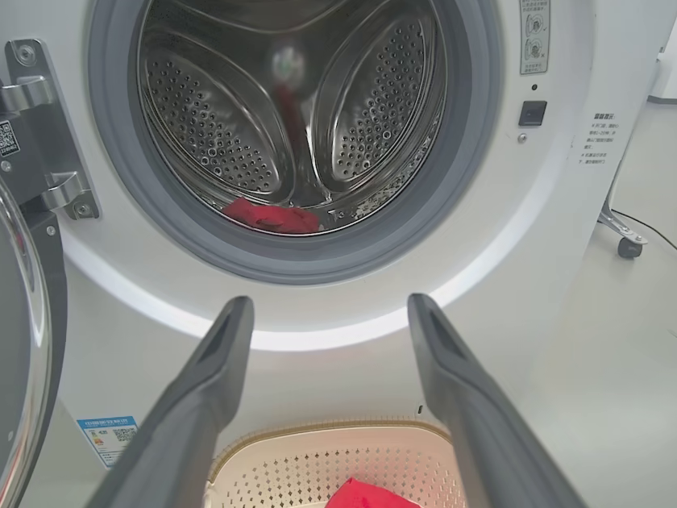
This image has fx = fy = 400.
### Checking: how far is the spot at x=479, y=273 from my camera right now? Report lengths in inches.
15.5

### The spot at x=25, y=406: less than 4 inches from camera? Reply YES or NO.
NO

### Now find how far the spot at x=25, y=406 is from the spot at x=387, y=415. Report lengths in inches.
15.3

### Depth to the spot at x=416, y=234, please. Report lengths in inches.
14.6

### The spot at x=361, y=437 — depth? Report lengths in inches.
16.6

### Estimate how far from the lens the spot at x=72, y=77 is. Report lengths in inches.
10.2

### what is distance of the spot at x=387, y=415 to the camera
Report lengths in inches.
19.3

